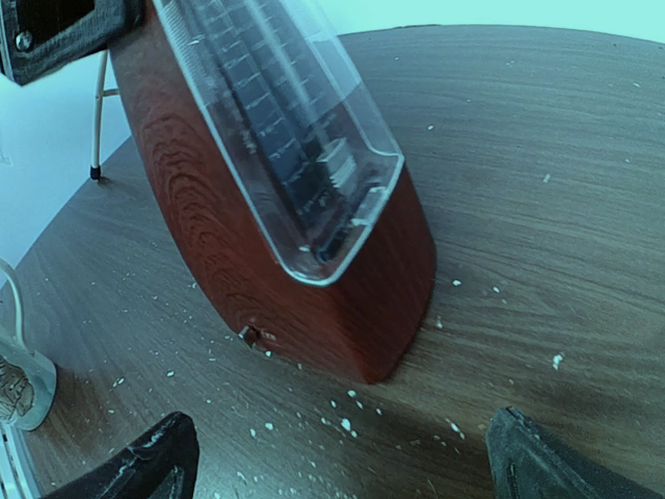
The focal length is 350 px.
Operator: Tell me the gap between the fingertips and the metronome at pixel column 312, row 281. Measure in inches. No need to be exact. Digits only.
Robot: 2
